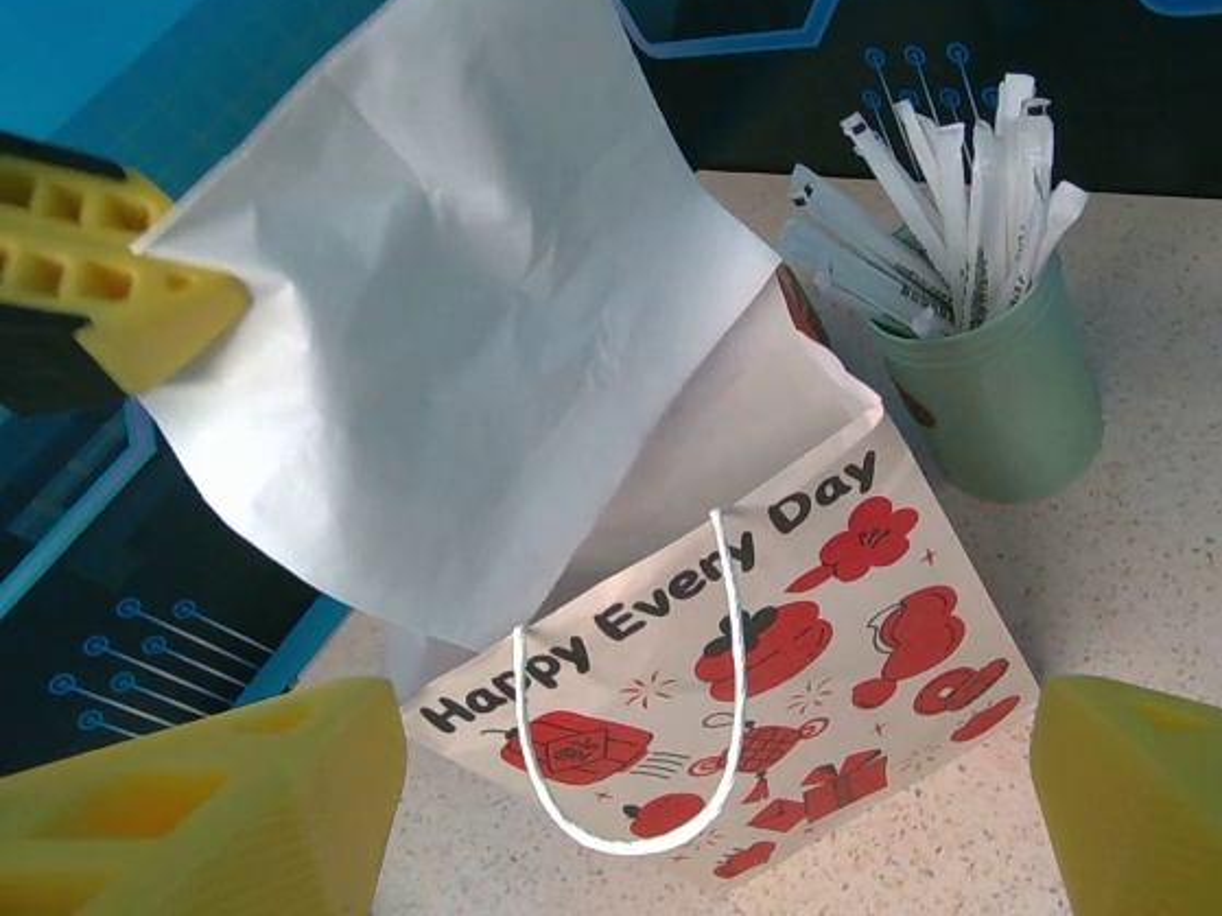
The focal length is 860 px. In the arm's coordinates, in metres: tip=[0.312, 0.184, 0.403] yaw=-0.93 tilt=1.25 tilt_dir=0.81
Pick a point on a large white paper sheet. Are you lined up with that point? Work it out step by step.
Large white paper sheet: at (471, 283)
Spot straight below the gripper: below the picture
Offset right in the picture ≈ -0.094 m
Offset up in the picture ≈ 0.160 m
Picture right, in the arm's axes = (cos(yaw), sin(yaw)) = (cos(-0.93), sin(-0.93)) = (0.598, -0.802)
Picture up, in the arm's axes = (-sin(yaw), cos(yaw)) = (0.802, 0.598)
Move = offset right × picture right + offset up × picture up = -0.094 × (0.598, -0.802) + 0.160 × (0.802, 0.598) = (0.072, 0.171) m
Target = tip + move = (0.312, 0.184) + (0.072, 0.171) = (0.384, 0.355) m
Distance to move = √(0.072² + 0.171²) = 0.186 m
Lined up (within 0.02 m)? 0.186 ≥ 0.02, so no
